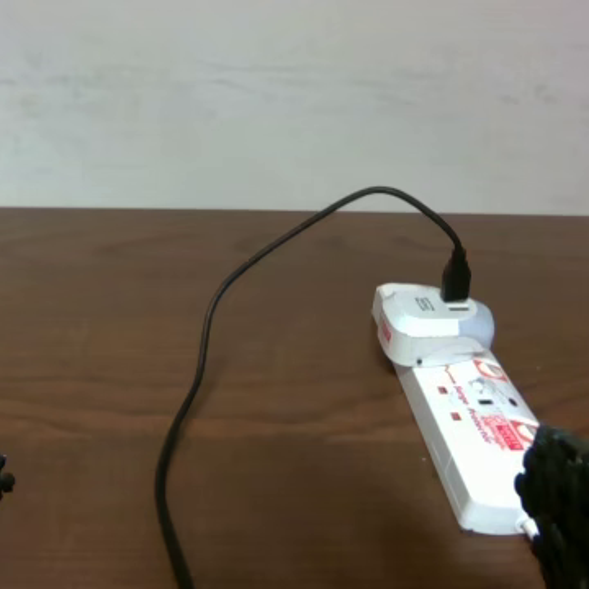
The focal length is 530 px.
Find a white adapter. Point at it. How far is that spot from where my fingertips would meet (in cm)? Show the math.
Where the fingertips would meet: at (242, 487), depth ≈ 9.5 cm
White adapter: at (475, 419), depth ≈ 29.6 cm
Ahead = object depth - fingertip depth = 29.6 - 9.5 = 20.1 cm
Right of the fingertips ≈ 12.9 cm
Down from the fingertips ≈ 3.6 cm
Total distance = sqrt(ahead^2 + right^2 + down^2) = sqrt(20.1^2 + 12.9^2 + 3.6^2) = 24.2 cm
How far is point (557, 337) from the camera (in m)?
0.408
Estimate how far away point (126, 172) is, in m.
0.595
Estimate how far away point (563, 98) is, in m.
0.557
